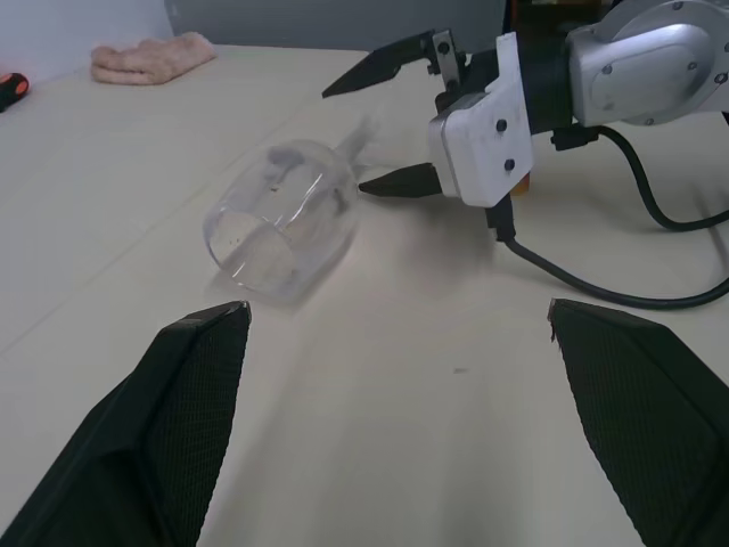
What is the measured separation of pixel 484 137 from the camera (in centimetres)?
19.9

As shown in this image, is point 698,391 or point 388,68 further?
point 388,68

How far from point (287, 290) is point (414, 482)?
0.423 feet

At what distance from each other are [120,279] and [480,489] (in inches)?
9.44

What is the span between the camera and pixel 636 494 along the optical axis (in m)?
0.07

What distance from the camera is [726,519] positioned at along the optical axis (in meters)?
0.06

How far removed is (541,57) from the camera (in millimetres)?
226

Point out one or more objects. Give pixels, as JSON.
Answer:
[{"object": "glass", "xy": [285, 217]}]

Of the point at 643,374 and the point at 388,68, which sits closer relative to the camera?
the point at 643,374

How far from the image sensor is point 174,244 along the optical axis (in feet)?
1.02

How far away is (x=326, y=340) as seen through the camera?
0.794ft

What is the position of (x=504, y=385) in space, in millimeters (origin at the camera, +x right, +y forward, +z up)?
(67, 213, -52)

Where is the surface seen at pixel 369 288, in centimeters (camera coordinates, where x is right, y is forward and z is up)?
(0.4, 26.9, -0.8)

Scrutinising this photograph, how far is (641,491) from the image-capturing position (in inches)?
2.76

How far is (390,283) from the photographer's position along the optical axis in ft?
0.89

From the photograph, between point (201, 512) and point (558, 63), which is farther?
point (558, 63)

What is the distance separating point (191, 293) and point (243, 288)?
0.104ft

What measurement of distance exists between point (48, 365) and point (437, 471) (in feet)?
0.67
